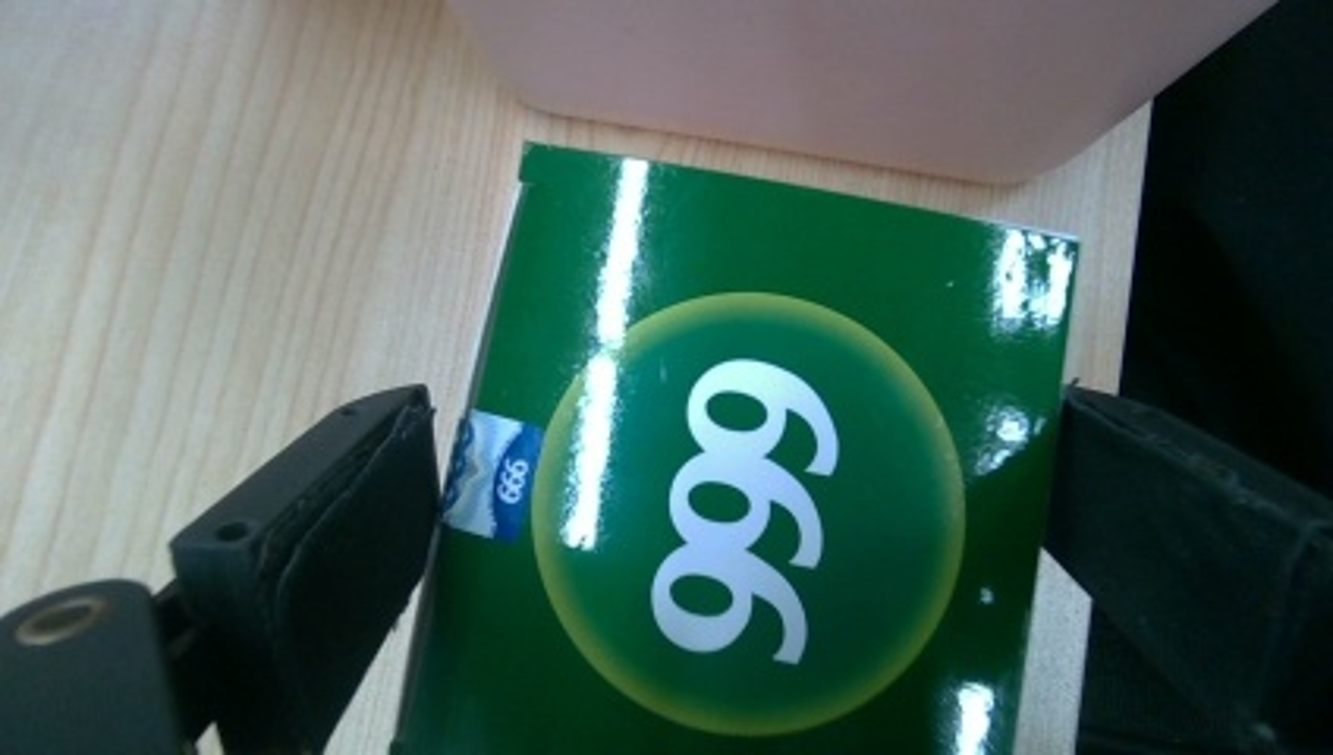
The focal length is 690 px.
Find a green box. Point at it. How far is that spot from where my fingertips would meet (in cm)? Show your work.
Where the fingertips would meet: at (724, 423), depth ~ 11.4 cm
Green box: at (734, 567), depth ~ 8.7 cm
Ahead = object depth - fingertip depth = 8.7 - 11.4 = -2.7 cm
Right of the fingertips ~ -0.1 cm
Down from the fingertips ~ 1.7 cm
Total distance = sqrt(ahead**2 + right**2 + down**2) = sqrt((-2.7)**2 + (-0.1)**2 + 1.7**2) = 3.2 cm
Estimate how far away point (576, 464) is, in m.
0.089
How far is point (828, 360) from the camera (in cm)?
9.0
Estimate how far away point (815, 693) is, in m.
0.088
